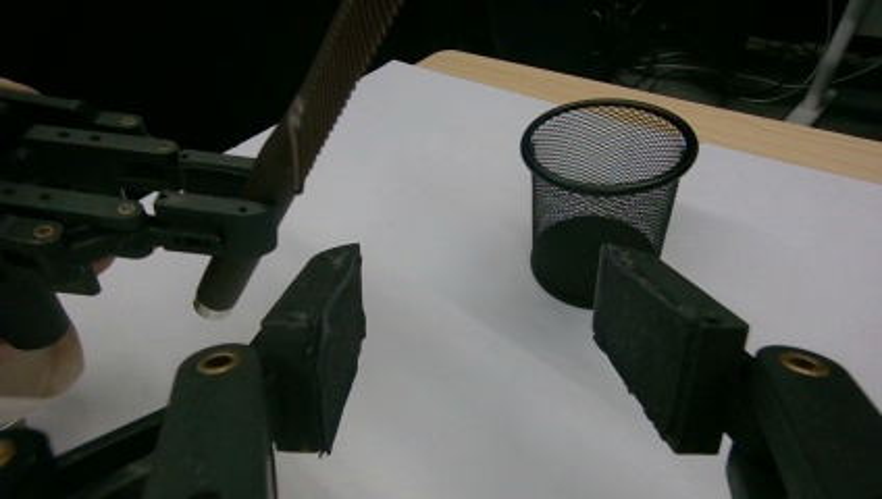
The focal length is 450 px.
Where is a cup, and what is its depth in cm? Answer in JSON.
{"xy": [608, 148], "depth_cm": 27.7}
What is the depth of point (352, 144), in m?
0.466
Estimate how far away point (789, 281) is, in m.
0.273
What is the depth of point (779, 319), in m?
0.258
